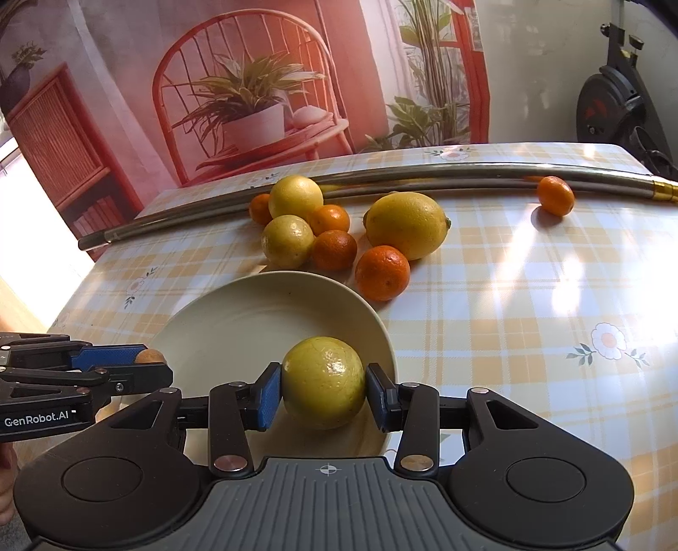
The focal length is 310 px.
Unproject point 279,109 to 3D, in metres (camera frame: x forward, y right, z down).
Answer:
(0.617, -0.101, -0.419)

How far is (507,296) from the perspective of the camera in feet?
0.658

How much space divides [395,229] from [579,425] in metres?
0.182

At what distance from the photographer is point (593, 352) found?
0.148 metres

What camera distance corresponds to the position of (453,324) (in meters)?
0.201

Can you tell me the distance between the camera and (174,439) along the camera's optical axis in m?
0.069

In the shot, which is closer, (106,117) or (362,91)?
(106,117)

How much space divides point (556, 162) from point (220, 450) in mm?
458

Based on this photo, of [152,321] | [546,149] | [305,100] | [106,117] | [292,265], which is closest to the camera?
[292,265]

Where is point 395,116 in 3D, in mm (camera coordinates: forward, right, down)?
(727, 187, -477)

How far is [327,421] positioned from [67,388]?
12.8cm

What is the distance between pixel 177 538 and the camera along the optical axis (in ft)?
0.116

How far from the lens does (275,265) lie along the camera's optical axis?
0.969 ft

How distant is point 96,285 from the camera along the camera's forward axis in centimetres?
39.8

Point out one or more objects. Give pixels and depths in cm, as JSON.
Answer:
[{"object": "yellow-green round fruit", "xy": [323, 382], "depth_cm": 12.5}]

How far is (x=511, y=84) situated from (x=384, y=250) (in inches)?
51.90

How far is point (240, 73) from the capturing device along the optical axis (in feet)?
1.754

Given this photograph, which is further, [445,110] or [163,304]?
[445,110]
